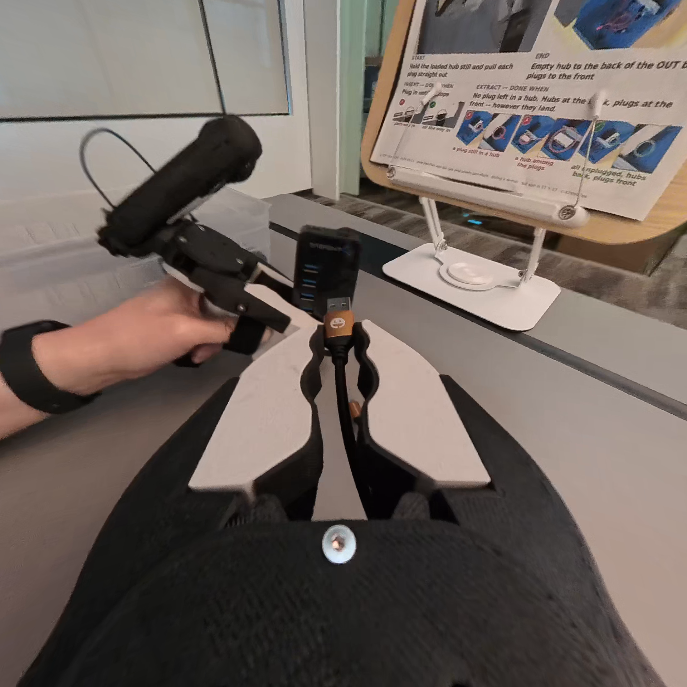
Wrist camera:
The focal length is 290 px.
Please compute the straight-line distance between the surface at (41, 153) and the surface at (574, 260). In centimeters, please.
roughly 373.2 centimeters

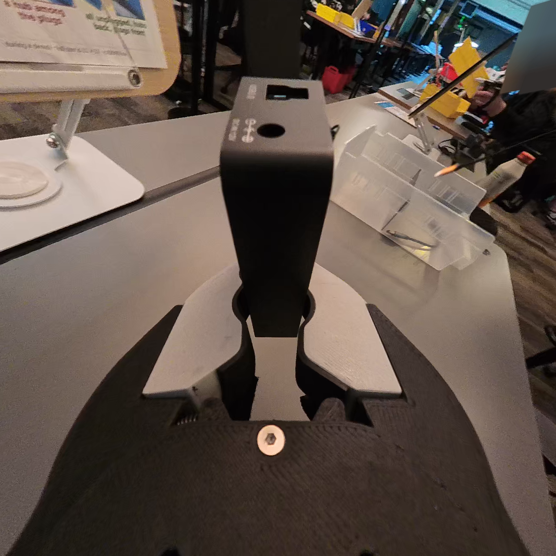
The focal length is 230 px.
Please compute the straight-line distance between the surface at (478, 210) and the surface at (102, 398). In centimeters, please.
roughly 94.5 centimeters

